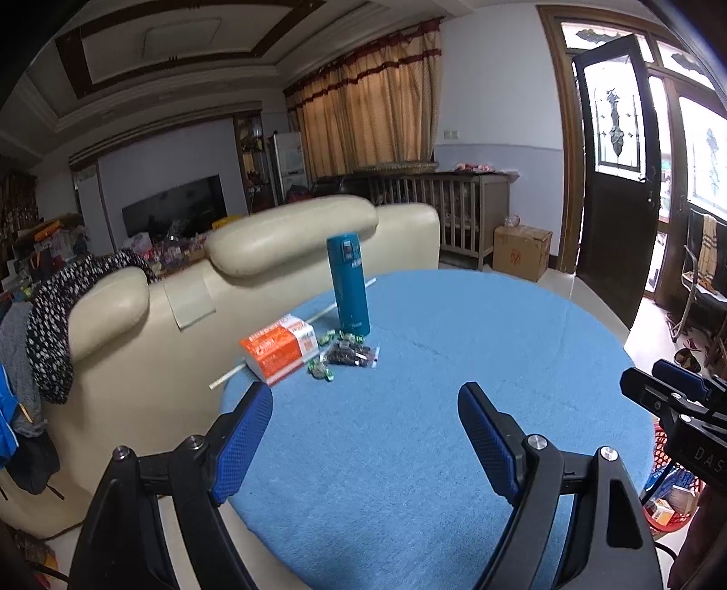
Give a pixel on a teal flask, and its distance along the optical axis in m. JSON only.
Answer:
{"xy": [349, 282], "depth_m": 0.530}

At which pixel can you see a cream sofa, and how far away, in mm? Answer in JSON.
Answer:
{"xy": [282, 236], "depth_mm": 659}

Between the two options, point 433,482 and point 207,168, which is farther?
point 207,168

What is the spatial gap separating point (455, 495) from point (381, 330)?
15.36 inches

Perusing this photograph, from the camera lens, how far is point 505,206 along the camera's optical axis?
86.66 inches

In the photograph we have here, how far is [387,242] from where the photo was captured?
0.921m

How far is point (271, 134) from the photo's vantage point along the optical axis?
12.769 ft

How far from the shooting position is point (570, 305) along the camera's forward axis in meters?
0.594

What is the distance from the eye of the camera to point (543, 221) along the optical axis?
2089 mm

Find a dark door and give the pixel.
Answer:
(614, 182)

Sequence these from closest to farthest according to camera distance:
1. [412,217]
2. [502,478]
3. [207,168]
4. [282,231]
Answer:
[502,478] < [282,231] < [412,217] < [207,168]

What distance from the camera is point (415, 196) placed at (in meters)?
2.298

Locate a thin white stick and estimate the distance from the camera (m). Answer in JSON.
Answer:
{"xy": [325, 312], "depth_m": 0.705}

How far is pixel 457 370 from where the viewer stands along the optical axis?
47.0 cm

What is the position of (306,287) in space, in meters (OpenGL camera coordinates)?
(-0.157, 0.068, -0.768)

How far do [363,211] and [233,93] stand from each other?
4.438m

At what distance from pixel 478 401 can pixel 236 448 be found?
9.1cm

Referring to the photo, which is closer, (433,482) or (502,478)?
(502,478)

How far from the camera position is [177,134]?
2812 millimetres

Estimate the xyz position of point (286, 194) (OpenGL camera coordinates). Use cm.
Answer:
(-123.4, 190.0, -411.8)

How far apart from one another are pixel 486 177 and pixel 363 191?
5.339 feet
